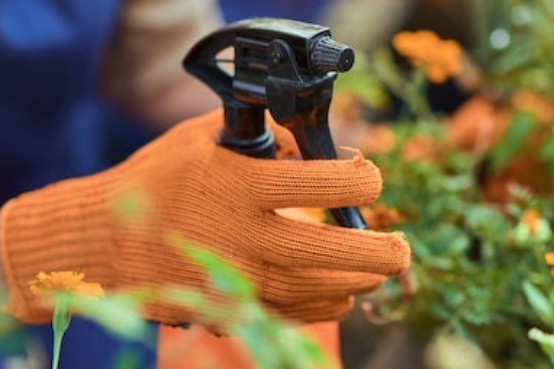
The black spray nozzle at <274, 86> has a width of 77 millimetres.
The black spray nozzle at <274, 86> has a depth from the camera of 717 millimetres.
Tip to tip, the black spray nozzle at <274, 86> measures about 126 millimetres.
